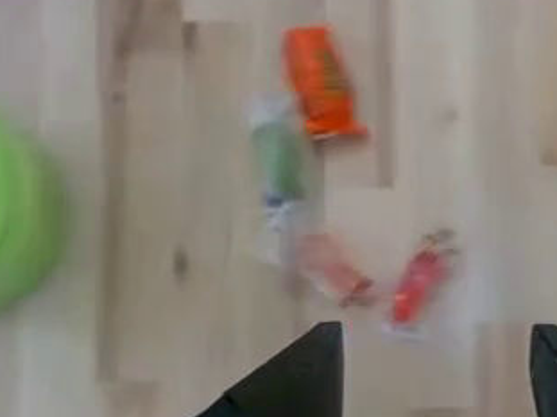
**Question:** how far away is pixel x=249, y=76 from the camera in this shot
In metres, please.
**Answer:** about 0.374 m

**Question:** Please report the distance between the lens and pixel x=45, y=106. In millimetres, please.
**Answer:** about 393 mm

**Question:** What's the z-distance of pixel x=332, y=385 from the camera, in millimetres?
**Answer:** about 88 mm

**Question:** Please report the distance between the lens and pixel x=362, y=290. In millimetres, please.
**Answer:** about 330 mm

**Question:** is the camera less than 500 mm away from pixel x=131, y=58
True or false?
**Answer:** true

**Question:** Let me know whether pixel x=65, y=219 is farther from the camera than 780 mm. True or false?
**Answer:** false

